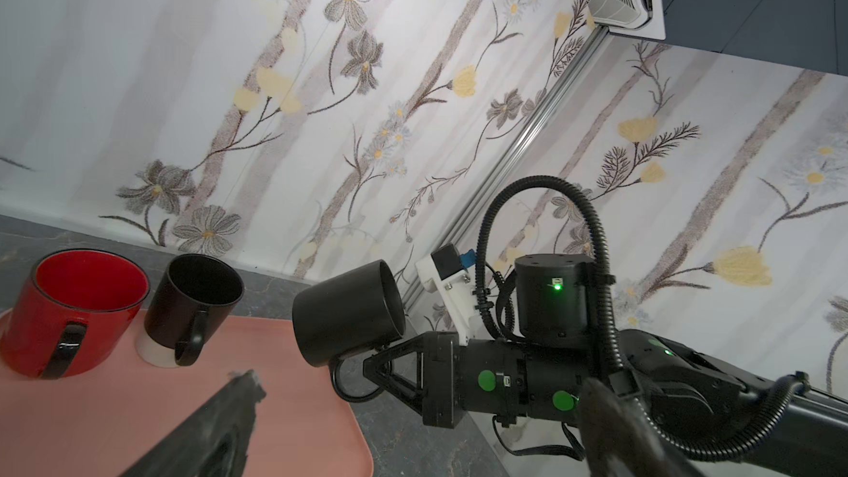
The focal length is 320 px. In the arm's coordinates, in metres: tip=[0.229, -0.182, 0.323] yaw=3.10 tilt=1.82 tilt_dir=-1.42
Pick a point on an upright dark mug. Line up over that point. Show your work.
Upright dark mug: at (194, 308)
Spot straight below the gripper: below the picture
Error right in the picture ~ -0.137 m
Error up in the picture ~ 0.251 m
Picture right, in the arm's axes = (cos(yaw), sin(yaw)) = (cos(3.10), sin(3.10)) = (-0.999, 0.042)
Picture up, in the arm's axes = (-sin(yaw), cos(yaw)) = (-0.042, -0.999)
Move = error right * picture right + error up * picture up = -0.137 * (-0.999, 0.042) + 0.251 * (-0.042, -0.999) = (0.126, -0.257) m
Target = tip + move = (0.229, -0.182) + (0.126, -0.257) = (0.355, -0.439) m
Length of the move = sqrt(0.126**2 + (-0.257)**2) = 0.286 m
Lined up already (within 0.02 m)? 0.286 >= 0.02, so no
